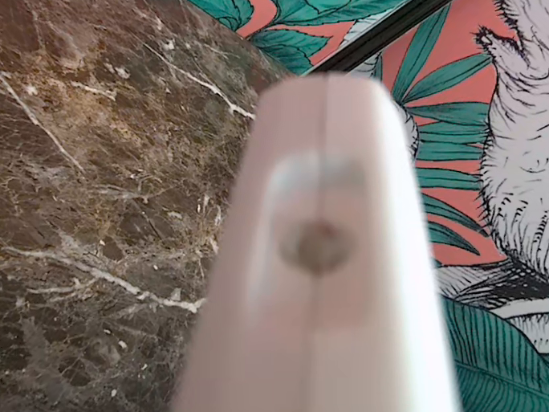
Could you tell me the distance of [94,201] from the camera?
0.390 m

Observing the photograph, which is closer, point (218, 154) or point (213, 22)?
point (218, 154)

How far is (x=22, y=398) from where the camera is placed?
0.293 m

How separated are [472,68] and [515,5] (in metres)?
0.117

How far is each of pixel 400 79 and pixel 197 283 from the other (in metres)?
0.605

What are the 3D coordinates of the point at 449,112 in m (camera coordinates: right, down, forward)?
(0.290, -0.147, 0.855)

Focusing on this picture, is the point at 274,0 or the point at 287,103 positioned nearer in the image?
the point at 287,103

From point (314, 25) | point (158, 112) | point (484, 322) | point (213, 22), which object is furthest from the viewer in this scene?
point (314, 25)

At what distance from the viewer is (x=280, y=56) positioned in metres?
0.908

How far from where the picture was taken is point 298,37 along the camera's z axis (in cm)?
87.9

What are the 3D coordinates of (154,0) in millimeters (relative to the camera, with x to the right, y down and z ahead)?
(-130, -215, 599)

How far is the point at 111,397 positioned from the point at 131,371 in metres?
0.022

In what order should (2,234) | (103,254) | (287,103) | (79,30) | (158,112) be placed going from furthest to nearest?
1. (158,112)
2. (79,30)
3. (103,254)
4. (2,234)
5. (287,103)

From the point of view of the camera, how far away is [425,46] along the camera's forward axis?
891mm

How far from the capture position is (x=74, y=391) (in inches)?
12.46

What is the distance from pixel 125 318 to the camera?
14.51 inches

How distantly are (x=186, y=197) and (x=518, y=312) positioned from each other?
53.2cm

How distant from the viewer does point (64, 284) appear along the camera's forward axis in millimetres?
341

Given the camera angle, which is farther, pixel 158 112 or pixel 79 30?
pixel 158 112

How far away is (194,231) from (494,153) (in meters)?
0.537

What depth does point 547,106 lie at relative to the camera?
2.522ft

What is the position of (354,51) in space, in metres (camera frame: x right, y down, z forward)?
(0.146, -0.263, 0.943)

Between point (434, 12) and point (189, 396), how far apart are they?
3.090 ft
